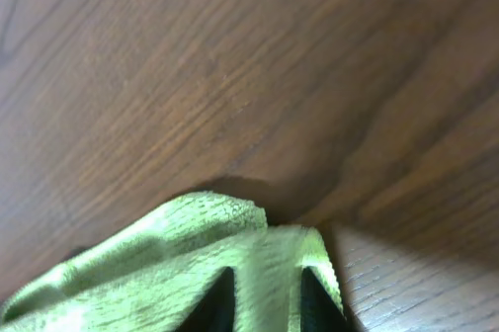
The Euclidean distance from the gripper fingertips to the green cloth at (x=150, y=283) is 10 cm.
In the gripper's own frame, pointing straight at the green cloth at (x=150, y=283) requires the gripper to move down.
